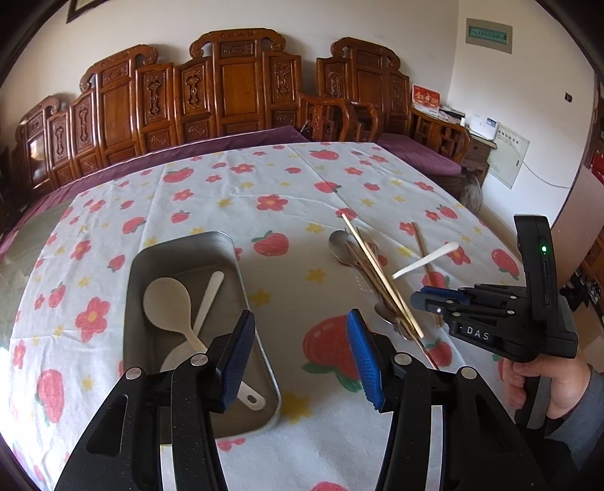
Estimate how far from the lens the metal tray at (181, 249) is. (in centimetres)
24.4 centimeters.
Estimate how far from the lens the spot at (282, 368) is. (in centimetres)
20.0 centimeters.
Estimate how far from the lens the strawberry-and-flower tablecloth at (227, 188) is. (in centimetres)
42.6 centimeters.
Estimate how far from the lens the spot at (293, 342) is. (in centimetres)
22.2 centimeters.
